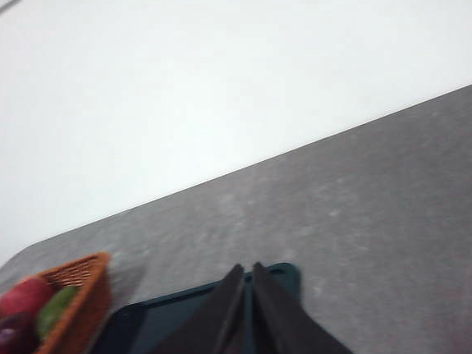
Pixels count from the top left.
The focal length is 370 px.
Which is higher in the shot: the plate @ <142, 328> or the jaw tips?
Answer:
the jaw tips
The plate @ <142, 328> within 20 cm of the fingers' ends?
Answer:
no
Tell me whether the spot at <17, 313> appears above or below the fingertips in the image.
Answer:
below
